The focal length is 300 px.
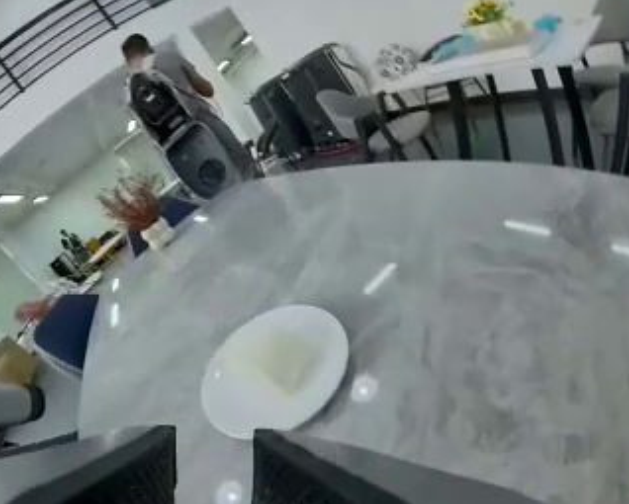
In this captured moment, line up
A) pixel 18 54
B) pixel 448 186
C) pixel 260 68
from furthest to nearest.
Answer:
1. pixel 260 68
2. pixel 18 54
3. pixel 448 186

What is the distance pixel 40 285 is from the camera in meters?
4.091

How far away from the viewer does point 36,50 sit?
242.1 cm

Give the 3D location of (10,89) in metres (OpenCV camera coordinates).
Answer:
(-3.582, -2.282, 2.312)

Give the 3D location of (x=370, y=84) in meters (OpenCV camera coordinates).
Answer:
(0.685, -1.808, 3.223)

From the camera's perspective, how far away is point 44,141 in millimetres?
3026

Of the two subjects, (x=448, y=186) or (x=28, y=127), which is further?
(x=28, y=127)

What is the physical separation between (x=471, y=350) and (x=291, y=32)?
13.899 ft

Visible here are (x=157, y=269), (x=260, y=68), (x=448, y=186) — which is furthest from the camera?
(x=260, y=68)

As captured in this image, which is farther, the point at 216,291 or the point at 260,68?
the point at 260,68

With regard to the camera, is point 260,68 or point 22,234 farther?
point 260,68

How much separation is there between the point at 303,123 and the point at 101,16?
3.156 metres

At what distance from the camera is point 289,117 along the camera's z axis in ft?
11.708

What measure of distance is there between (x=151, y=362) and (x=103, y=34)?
464.5 cm

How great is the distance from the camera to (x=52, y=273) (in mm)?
4214

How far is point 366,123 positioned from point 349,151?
1.766m

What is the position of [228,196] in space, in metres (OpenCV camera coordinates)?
(-0.273, -0.187, 0.956)

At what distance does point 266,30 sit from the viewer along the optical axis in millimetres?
3629

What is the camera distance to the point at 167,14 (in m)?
3.311

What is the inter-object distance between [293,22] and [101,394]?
4188 mm

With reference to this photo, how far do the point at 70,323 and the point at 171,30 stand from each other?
448.6 cm

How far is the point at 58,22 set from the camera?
2524mm

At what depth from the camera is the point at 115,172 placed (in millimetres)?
4753
